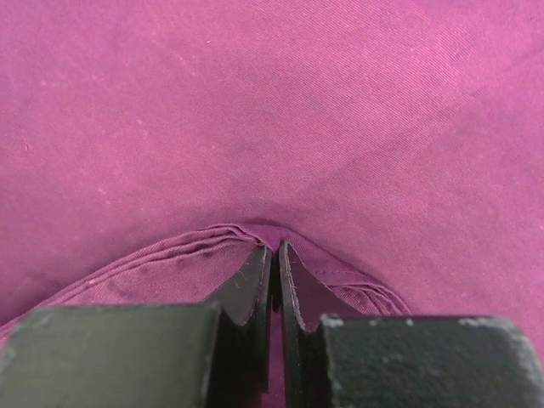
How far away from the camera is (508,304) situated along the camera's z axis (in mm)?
148

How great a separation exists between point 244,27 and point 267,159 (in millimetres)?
55

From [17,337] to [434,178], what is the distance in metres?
0.144

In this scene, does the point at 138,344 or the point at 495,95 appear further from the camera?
the point at 495,95

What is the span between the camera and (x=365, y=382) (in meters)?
0.029

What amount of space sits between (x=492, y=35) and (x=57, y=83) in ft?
0.604

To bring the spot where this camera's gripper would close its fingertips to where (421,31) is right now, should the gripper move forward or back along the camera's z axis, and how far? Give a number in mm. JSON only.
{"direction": "back", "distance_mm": 19}

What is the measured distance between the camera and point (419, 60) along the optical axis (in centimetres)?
13.3

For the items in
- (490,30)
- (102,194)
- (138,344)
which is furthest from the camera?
(102,194)

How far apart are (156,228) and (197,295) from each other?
0.037 metres

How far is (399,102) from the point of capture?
136 millimetres

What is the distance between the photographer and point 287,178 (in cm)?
14.6

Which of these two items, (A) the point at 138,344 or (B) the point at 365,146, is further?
(B) the point at 365,146

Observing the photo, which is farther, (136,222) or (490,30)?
(136,222)

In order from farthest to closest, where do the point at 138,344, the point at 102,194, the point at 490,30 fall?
the point at 102,194 → the point at 490,30 → the point at 138,344

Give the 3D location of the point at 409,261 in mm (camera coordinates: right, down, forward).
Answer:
(58, 23, 148)

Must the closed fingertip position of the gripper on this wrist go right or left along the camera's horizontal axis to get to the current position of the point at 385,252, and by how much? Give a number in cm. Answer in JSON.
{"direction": "right", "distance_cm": 4.9}

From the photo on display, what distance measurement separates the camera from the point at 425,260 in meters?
0.147

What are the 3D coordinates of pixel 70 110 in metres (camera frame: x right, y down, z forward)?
(-0.095, -0.045, 0.150)

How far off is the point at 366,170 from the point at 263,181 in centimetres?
4.5

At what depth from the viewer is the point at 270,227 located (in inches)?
5.86

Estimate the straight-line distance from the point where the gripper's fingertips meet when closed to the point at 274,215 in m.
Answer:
0.015

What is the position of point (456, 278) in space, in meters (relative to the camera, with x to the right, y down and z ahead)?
(0.079, 0.031, 0.148)

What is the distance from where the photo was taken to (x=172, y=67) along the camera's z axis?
0.142 m

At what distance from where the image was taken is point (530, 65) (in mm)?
130

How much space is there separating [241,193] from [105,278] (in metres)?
0.075

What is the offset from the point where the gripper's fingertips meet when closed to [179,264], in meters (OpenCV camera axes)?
(-0.044, 0.007, 0.003)
